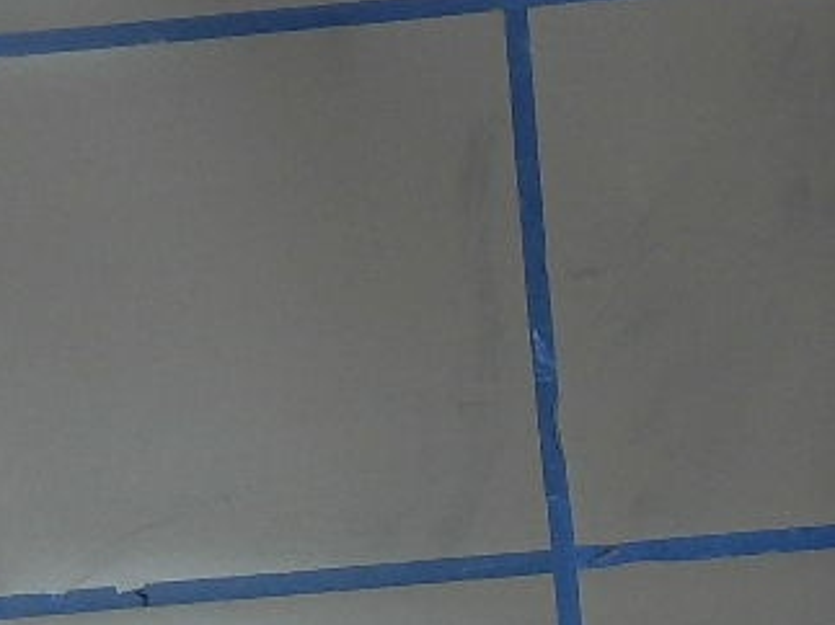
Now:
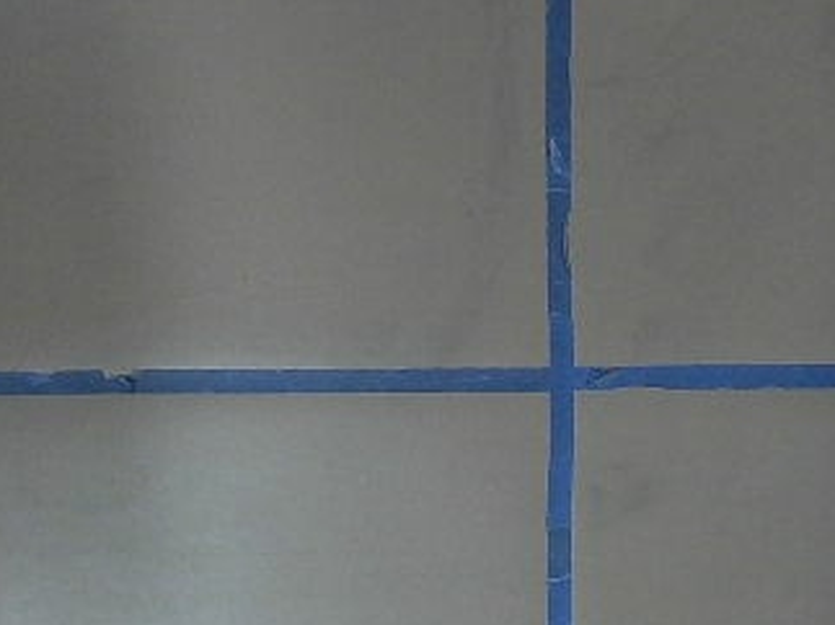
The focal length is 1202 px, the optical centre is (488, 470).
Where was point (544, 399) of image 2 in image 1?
[548, 580]
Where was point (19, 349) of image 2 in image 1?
[33, 573]
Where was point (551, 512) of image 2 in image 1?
out of view
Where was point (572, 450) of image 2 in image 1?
out of view
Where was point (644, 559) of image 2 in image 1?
out of view
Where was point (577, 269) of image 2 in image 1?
[571, 453]
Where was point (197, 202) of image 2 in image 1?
[199, 418]
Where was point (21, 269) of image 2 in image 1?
[32, 495]
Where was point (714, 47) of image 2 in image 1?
[683, 234]
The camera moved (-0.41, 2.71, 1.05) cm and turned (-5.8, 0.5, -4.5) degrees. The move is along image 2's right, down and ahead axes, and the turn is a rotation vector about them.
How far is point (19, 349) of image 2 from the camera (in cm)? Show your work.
Match in image 1: (33, 573)
Lens distortion: small
Corrected for the turn = (33, 573) rotated by (5.8, -0.5, 4.5) degrees = (20, 415)
Disparity in y = 415 - 349 = 66 px
Pixels from centre = 415 - 470 = -55 px
Depth = (focal length * move down - pixels from centre * move ahead) / disparity = (1202 * 2.71 - (-55) * 1.05) / 66 = (3257.42 - (-57.75)) / 66 = 3315.17 / 66 = 50.2 cm
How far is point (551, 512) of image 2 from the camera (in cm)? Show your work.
Match in image 1: out of view, so can't triangulate
Depth by eye: about 50.7 cm
